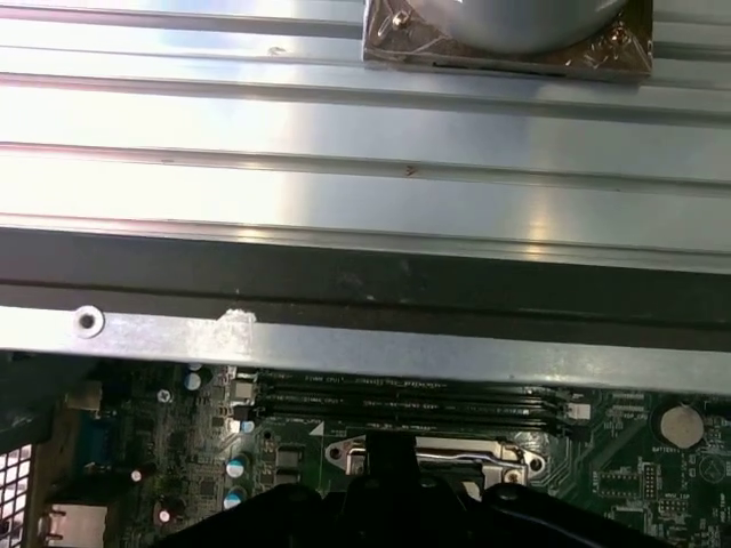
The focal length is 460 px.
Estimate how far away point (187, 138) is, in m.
0.248
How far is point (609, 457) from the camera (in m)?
0.212
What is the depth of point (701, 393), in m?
0.068
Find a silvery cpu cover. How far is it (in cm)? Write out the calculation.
Location: (583, 39)
Endpoints: (364, 40), (651, 40)
Span in the image = 651 - 364 = 287 px
Physical span ~ 15.7 cm
Depth = focal length * physical span / span in the image = 460 * 15.7 / 287 = 25.2 cm
